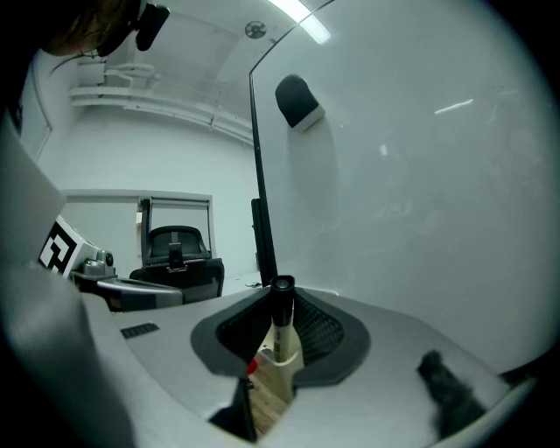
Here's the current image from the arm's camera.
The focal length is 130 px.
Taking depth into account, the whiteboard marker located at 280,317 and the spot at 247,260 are 178.8 centimeters apart.
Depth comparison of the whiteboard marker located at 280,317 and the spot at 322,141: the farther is the spot at 322,141.
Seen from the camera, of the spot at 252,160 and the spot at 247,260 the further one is the spot at 252,160.
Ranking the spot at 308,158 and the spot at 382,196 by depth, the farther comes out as the spot at 308,158.
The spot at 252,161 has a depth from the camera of 215.9 centimeters.
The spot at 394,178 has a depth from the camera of 10.0 centimeters.
